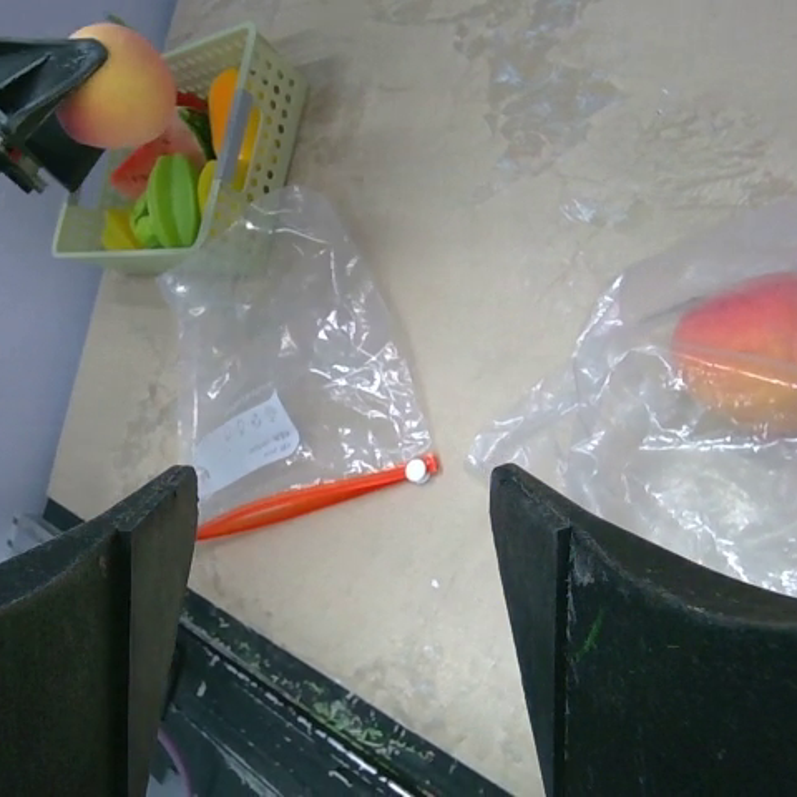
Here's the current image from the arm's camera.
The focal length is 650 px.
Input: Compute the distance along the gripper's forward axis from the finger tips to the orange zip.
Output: 7.1 inches
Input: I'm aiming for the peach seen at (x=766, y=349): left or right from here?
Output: right
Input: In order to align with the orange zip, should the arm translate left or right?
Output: left
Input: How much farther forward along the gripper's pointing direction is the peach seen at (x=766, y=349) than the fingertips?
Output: 5.7 inches
